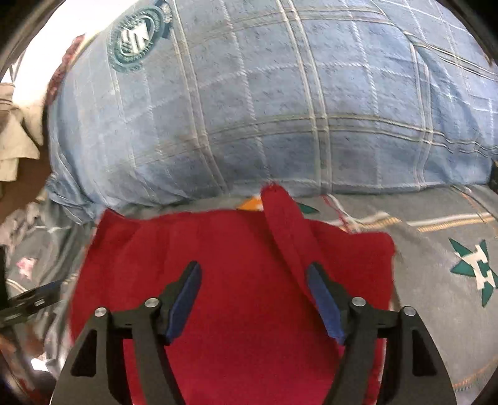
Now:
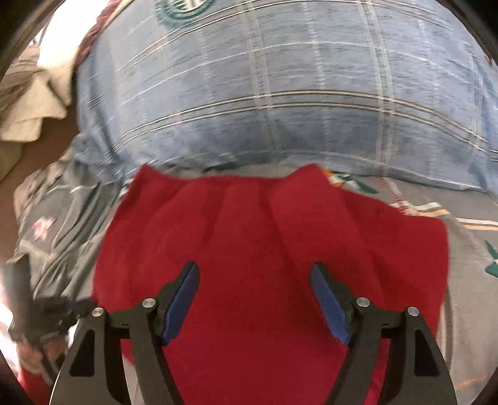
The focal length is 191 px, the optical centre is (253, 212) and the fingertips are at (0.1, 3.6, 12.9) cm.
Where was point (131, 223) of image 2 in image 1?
[101, 261]
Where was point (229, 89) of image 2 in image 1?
[172, 131]
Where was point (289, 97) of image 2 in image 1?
[224, 134]
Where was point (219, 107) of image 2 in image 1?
[165, 150]
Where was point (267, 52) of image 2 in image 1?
[201, 91]
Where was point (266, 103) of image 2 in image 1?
[204, 142]
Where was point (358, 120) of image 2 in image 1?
[293, 144]
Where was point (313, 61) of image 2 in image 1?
[243, 93]
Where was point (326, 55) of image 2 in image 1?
[255, 84]
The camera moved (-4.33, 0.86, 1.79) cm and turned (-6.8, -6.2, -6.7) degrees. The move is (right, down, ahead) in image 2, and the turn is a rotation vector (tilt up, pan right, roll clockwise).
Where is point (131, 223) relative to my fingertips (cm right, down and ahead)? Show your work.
In image 1: (101, 261)
Lens distortion: too large to triangulate
Depth by eye: about 20.9 cm
Right of the camera: about -15.5 cm
Down from the camera: about 1.5 cm
From the fingertips = (right, down, depth) - fingertips = (-15.5, 1.5, 20.9) - (0.1, 3.6, 12.9) = (-15.6, -2.1, 8.0) cm
If I closed now, would that point be between the fingertips? no
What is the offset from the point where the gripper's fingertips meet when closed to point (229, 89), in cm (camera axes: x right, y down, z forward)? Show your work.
In image 1: (172, 131)
Lens distortion: too large to triangulate
Depth by eye: about 21.5 cm
Right of the camera: about -3.2 cm
Down from the camera: about -16.2 cm
From the fingertips = (right, down, depth) - fingertips = (-3.2, -16.2, 21.5) - (0.1, 3.6, 12.9) = (-3.3, -19.8, 8.6) cm
If I closed now, would that point be between the fingertips? no
